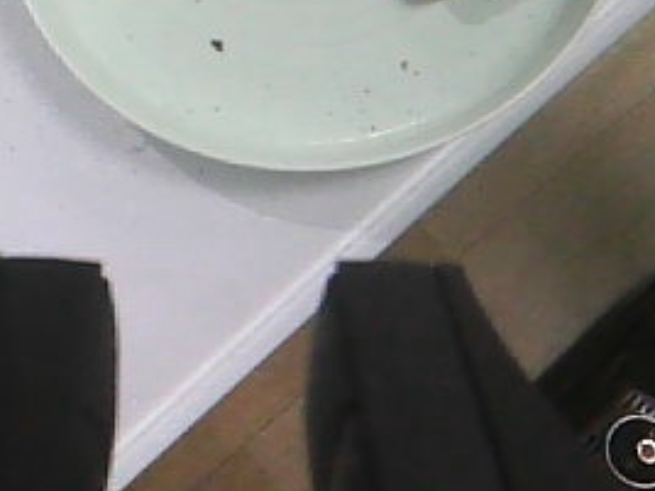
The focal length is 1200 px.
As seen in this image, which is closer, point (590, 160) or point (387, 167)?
point (387, 167)

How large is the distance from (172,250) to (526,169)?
2.492 feet

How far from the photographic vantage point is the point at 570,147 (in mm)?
1078

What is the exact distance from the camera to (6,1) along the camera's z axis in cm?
36.0

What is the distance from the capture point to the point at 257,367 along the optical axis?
35.0 centimetres

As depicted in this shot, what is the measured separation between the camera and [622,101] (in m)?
1.083

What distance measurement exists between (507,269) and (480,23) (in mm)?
724

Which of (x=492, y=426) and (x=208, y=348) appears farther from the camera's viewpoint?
(x=208, y=348)

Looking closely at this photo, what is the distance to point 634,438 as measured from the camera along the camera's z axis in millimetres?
908

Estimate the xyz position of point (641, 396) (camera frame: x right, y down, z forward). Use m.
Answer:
(0.227, 0.107, 0.936)

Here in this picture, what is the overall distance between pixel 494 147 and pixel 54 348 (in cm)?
27.0

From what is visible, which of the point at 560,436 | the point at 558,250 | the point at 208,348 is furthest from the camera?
the point at 558,250

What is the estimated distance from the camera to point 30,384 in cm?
9.5

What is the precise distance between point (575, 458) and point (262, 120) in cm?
26.6

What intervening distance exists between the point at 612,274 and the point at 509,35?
0.742 meters

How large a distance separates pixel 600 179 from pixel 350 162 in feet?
2.531

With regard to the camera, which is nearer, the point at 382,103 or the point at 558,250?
the point at 382,103

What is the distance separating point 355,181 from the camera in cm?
35.2

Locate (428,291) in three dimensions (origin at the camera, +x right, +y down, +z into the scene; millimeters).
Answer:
(9, 4, 113)

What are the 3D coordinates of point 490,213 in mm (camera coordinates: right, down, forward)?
(140, -29, 1071)

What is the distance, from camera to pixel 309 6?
0.356 metres

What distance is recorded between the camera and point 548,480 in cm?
8.8

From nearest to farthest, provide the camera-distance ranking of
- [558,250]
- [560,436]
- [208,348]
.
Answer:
1. [560,436]
2. [208,348]
3. [558,250]
